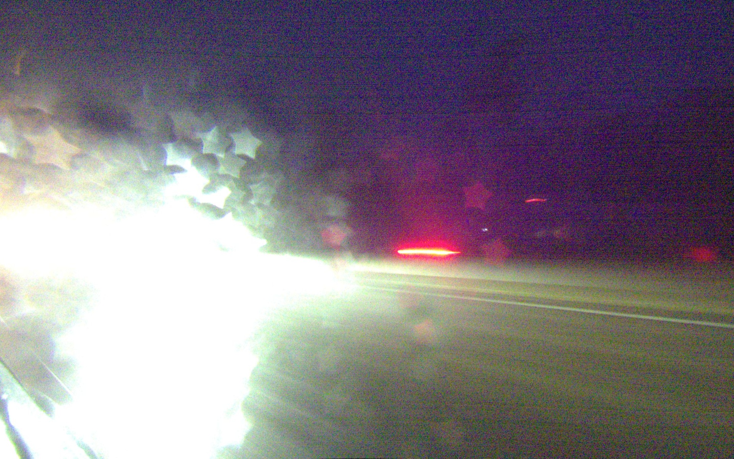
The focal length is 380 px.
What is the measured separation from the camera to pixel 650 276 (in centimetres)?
786

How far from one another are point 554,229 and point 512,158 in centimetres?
1185

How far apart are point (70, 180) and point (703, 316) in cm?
998

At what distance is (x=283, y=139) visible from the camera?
208 cm

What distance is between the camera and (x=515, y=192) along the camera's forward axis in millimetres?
44671

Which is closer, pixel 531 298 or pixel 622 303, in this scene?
pixel 622 303

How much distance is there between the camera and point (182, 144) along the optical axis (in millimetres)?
1707

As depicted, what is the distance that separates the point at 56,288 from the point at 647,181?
40229mm

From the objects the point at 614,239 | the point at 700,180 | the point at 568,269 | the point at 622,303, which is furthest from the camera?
the point at 614,239

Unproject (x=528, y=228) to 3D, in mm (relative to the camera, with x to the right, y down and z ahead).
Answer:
(17211, -4, 39319)

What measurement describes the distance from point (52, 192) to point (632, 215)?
1533 inches

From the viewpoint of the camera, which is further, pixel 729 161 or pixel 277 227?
pixel 277 227

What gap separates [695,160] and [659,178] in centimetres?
653

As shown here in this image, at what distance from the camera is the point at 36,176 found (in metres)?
4.21

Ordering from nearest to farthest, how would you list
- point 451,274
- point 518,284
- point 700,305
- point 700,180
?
point 700,305 < point 518,284 < point 451,274 < point 700,180

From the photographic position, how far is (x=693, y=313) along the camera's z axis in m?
7.19

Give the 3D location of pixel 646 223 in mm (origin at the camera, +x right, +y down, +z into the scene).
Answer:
(23757, -413, 31795)

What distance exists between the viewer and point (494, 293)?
385 inches

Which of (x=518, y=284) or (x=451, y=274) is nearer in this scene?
(x=518, y=284)

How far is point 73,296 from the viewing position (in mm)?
9712

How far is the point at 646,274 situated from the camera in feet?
25.9

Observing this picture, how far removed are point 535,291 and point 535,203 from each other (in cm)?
3182

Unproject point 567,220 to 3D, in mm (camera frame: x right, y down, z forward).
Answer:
(19810, -762, 36546)
